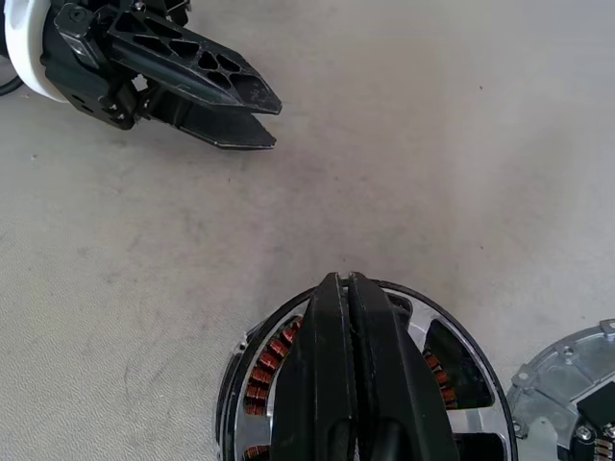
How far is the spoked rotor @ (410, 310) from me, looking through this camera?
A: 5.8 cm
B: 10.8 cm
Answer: B
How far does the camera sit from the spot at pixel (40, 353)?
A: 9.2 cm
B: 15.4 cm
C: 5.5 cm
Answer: B
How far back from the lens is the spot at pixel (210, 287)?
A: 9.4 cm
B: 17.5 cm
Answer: B
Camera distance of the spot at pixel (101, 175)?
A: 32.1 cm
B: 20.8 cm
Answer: B
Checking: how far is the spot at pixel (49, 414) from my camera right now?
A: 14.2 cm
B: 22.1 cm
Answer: A
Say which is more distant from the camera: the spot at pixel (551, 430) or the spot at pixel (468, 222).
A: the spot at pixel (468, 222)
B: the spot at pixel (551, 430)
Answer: A
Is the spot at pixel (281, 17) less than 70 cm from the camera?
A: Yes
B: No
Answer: A
